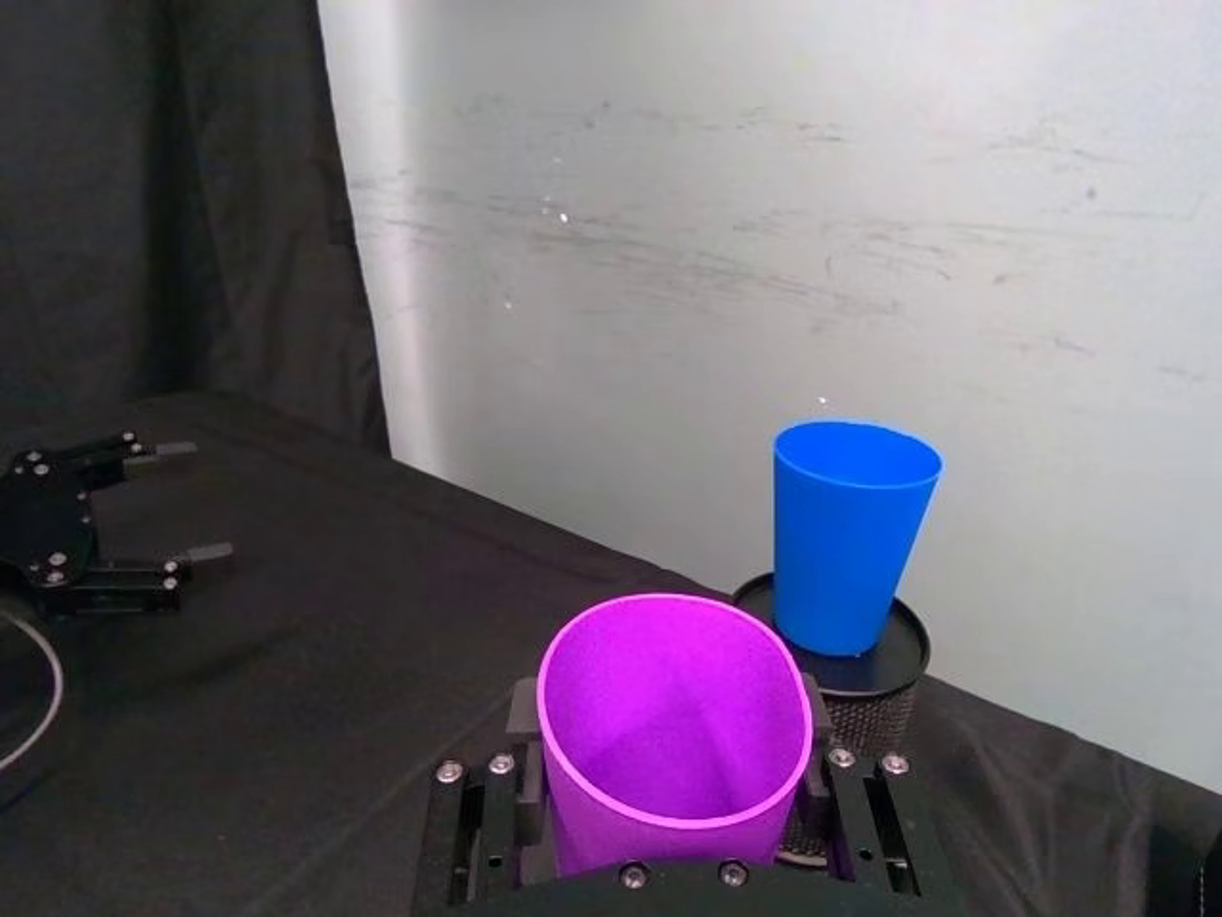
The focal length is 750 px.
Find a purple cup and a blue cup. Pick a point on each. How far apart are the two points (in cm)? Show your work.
Purple cup: at (676, 725), depth ≈ 17.2 cm
Blue cup: at (871, 491), depth ≈ 26.2 cm
Gap across the image ≈ 9.1 cm
Depth gap = 26.2 - 17.2 = 9.0 cm
Distance = √(gap across the image² + depth gap²) = √(9.1² + 9.0²) = 12.8 cm
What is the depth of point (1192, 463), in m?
0.579
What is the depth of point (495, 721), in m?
0.396
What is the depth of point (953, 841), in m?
0.336
